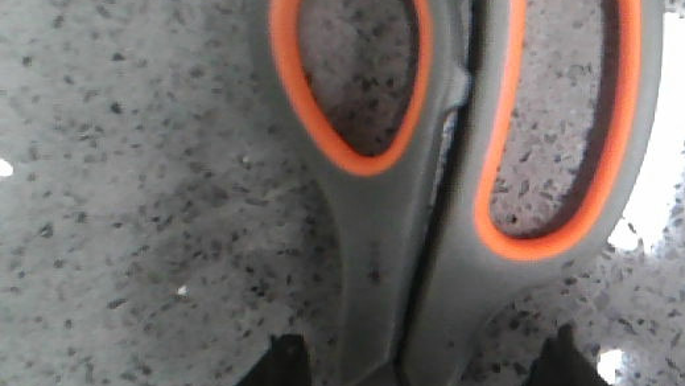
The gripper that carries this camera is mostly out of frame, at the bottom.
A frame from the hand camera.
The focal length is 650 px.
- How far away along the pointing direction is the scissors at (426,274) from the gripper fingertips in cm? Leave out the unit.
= 2.0
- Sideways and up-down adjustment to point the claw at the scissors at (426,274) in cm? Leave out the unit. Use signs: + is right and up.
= +0.1, +1.2
